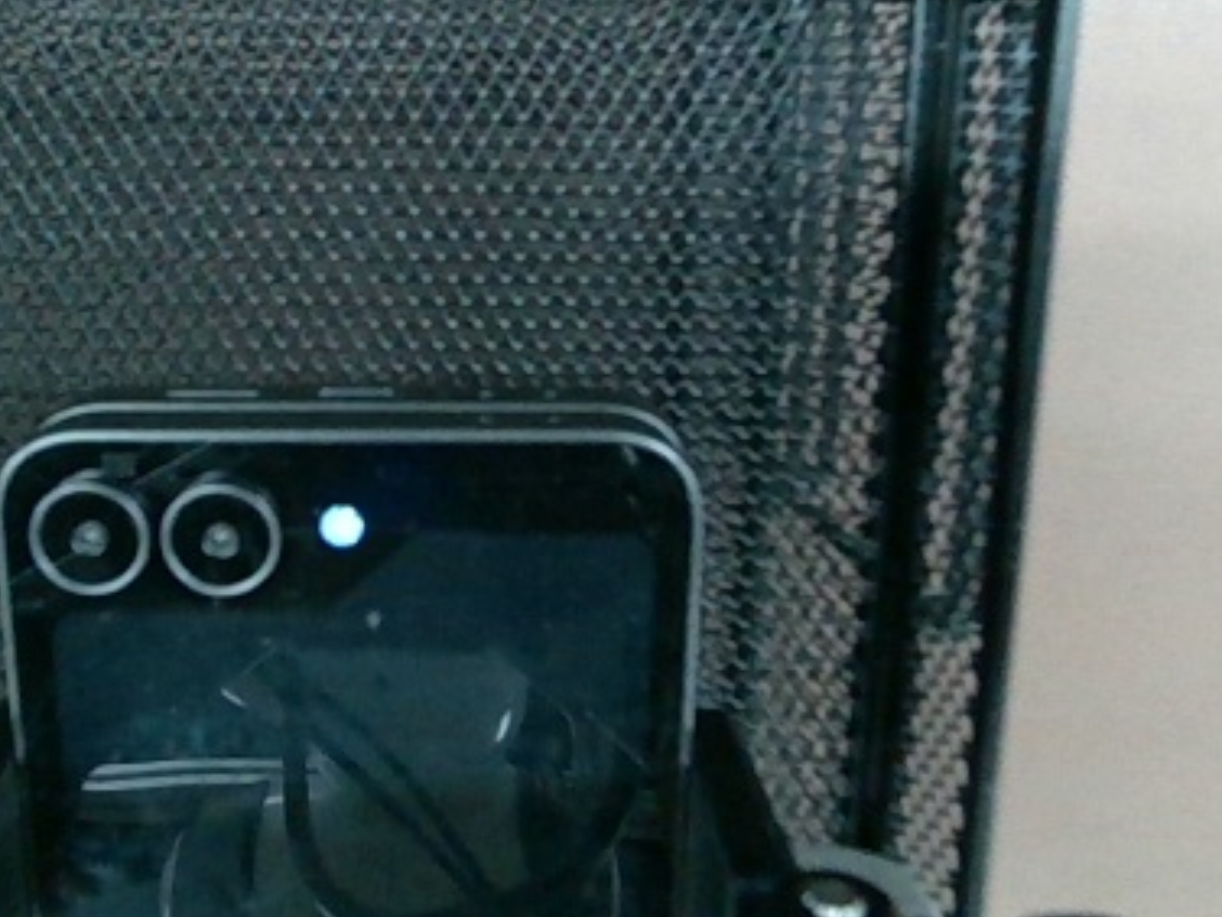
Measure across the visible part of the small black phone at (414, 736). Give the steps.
Real span: about 7.4 cm
Edges: (17, 736), (687, 736)
Apparent span = 687 - 17 = 670 px
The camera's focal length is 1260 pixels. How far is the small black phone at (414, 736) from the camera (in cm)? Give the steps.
Distance = focal length * real span / apparent span = 1260 * 7.4 / 670 = 13.9 cm
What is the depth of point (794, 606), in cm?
22.0
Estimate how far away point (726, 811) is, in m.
0.13
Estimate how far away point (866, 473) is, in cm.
18.5
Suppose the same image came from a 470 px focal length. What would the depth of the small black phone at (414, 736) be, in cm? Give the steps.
Distance = focal length * real span / apparent span = 470 * 7.4 / 670 = 5.2 cm
